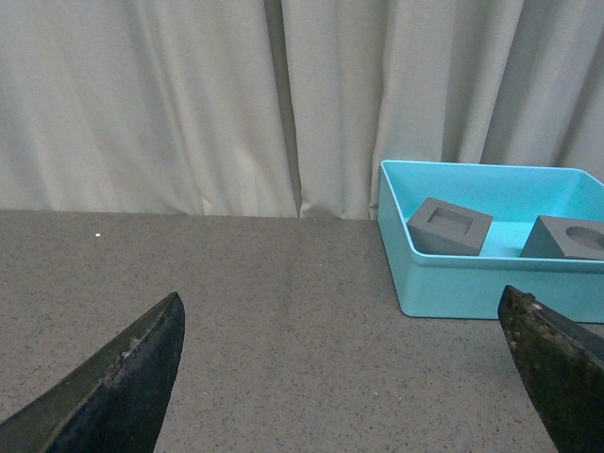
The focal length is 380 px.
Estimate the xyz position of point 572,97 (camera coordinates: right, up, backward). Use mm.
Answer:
(407, 203, -562)

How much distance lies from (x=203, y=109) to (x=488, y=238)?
0.483 m

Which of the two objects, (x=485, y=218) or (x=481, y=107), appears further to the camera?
(x=481, y=107)

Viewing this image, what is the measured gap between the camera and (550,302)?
1.412 feet

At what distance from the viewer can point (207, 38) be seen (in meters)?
0.491

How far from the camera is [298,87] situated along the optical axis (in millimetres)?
501

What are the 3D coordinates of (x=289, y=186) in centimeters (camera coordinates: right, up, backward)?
(-2.0, 7.4, -60.3)

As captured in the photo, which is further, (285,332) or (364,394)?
(285,332)

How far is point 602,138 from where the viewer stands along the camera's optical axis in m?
0.587

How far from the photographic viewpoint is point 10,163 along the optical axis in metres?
0.589

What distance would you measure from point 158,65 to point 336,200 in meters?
0.326

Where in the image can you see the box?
(472, 289)

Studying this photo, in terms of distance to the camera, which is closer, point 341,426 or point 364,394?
point 341,426

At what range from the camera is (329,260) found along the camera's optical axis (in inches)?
21.43

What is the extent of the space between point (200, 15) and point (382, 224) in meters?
0.378

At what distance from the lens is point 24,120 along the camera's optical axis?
54.9cm

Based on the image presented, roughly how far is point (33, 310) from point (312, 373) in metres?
0.343

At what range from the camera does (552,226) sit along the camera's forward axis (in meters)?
0.487
